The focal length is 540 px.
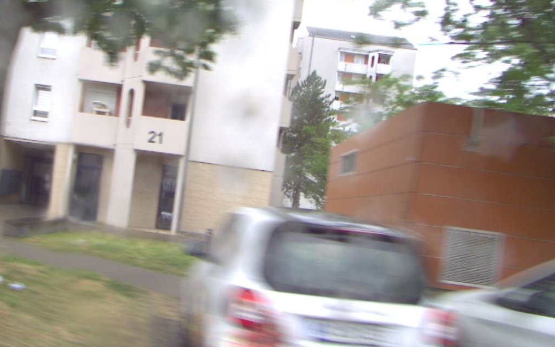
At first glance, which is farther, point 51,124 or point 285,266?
point 51,124

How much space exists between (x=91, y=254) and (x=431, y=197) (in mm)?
6955

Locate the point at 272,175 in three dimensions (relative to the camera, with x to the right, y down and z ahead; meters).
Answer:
(-0.28, 0.09, 23.57)

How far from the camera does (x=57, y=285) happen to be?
6582 mm

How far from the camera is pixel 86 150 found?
73.7 ft

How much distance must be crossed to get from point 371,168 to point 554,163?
3.80 meters

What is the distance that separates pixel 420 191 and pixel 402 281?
7356 millimetres

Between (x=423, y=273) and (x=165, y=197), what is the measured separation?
20.3 meters

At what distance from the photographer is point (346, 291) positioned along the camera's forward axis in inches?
133

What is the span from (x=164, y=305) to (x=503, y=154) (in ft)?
23.5

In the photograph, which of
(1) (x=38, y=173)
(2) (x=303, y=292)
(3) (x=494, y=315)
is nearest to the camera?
(2) (x=303, y=292)

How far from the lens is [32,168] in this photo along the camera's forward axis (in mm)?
24961

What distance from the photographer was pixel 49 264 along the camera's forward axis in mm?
8742

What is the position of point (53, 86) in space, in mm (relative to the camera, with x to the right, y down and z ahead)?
(-9683, -3650, 22356)

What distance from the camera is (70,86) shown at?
885 inches

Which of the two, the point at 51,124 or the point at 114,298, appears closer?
the point at 114,298

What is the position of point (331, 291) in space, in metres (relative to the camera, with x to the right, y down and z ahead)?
(0.32, 0.69, 3.31)

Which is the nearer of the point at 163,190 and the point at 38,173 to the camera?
the point at 163,190

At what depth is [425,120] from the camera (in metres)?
10.8

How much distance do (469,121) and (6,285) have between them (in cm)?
867

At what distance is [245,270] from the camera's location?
11.4 feet

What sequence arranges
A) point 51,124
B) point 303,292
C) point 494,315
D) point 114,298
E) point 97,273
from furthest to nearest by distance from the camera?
point 51,124 > point 97,273 > point 114,298 > point 494,315 > point 303,292

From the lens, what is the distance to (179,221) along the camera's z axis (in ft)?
73.7
